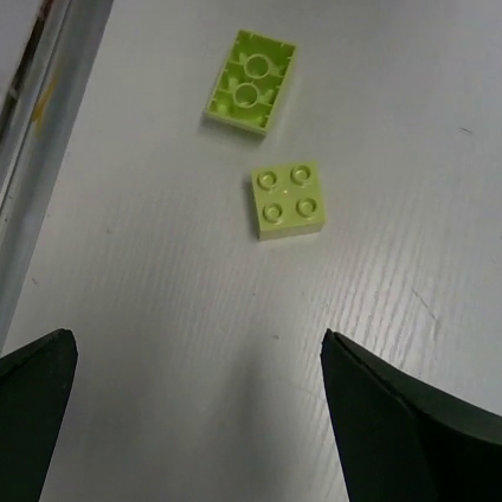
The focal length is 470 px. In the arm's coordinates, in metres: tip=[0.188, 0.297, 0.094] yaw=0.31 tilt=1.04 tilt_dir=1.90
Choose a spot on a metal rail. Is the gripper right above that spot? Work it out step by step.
Metal rail: at (15, 201)
Spot straight below the gripper: (210, 349)
Gap right in the picture ≈ -0.108 m
Gap up in the picture ≈ 0.081 m
Picture right, in the arm's axes = (cos(yaw), sin(yaw)) = (cos(0.31), sin(0.31)) = (0.952, 0.305)
Picture up, in the arm's axes = (-sin(yaw), cos(yaw)) = (-0.305, 0.952)
Move = gap right × picture right + gap up × picture up = -0.108 × (0.952, 0.305) + 0.081 × (-0.305, 0.952) = (-0.128, 0.044) m
New position = tip + move = (0.188, 0.297) + (-0.128, 0.044) = (0.060, 0.341) m
Distance to move = √((-0.128)² + 0.044²) = 0.135 m
Lined up (within 0.02 m)? 0.135 ≥ 0.02, so no
